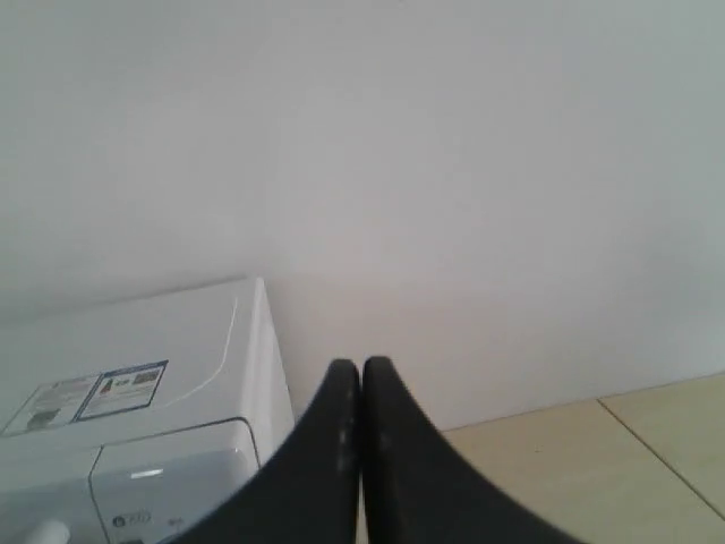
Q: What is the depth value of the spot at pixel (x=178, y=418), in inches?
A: 12.8 inches
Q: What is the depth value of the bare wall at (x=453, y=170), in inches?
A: 23.1 inches
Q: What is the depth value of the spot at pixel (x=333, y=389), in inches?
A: 3.9 inches
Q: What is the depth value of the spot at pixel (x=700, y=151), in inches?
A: 24.3 inches
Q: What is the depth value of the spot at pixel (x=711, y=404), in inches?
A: 26.1 inches
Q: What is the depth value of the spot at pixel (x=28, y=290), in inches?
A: 22.4 inches
